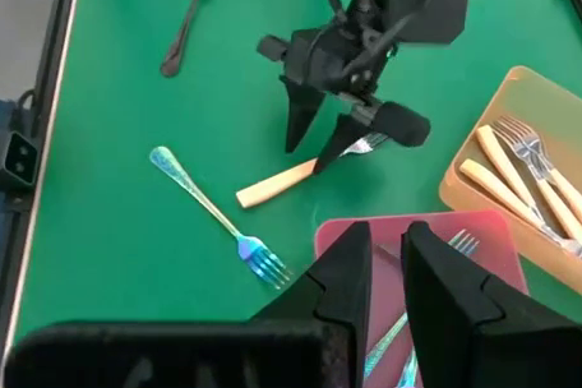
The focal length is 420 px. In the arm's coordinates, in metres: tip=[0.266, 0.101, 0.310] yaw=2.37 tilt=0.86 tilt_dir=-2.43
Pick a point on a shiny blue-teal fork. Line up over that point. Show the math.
Shiny blue-teal fork: pixel (263, 262)
Going straight down, the gripper lands at: (325, 350)
Gap right in the picture ≈ -0.065 m
Gap up in the picture ≈ 0.079 m
Picture right, in the arm's axes = (cos(yaw), sin(yaw)) = (cos(2.37), sin(2.37)) = (-0.717, 0.697)
Picture up, in the arm's axes = (-sin(yaw), cos(yaw)) = (-0.697, -0.717)
Move = gap right * picture right + gap up * picture up = -0.065 * (-0.717, 0.697) + 0.079 * (-0.697, -0.717) = (-0.008, -0.102) m
Goal = tip + move = (0.266, 0.101) + (-0.008, -0.102) = (0.258, -0.001) m
Length of the move = sqrt((-0.008)^2 + (-0.102)^2) = 0.102 m
Already lined up (within 0.02 m)? 0.102 >= 0.02, so no
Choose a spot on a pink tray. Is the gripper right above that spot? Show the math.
Pink tray: pixel (485, 225)
Going straight down, the gripper lands at: (325, 350)
Gap right in the picture ≈ 0.154 m
Gap up in the picture ≈ 0.112 m
Picture right, in the arm's axes = (cos(yaw), sin(yaw)) = (cos(2.37), sin(2.37)) = (-0.717, 0.697)
Picture up, in the arm's axes = (-sin(yaw), cos(yaw)) = (-0.697, -0.717)
Move = gap right * picture right + gap up * picture up = 0.154 * (-0.717, 0.697) + 0.112 * (-0.697, -0.717) = (-0.188, 0.027) m
Goal = tip + move = (0.266, 0.101) + (-0.188, 0.027) = (0.078, 0.128) m
Length of the move = sqrt((-0.188)^2 + 0.027^2) = 0.190 m
Lined up (within 0.02 m)? 0.190 >= 0.02, so no
